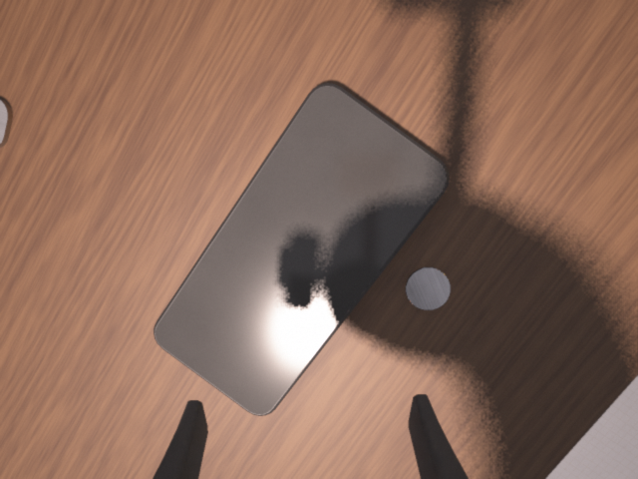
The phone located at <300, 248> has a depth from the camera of 7.7 inches.
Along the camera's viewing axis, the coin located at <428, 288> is 7.8 inches out.
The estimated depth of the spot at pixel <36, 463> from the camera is 9.5 inches.
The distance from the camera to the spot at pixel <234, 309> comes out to 8.1 inches.
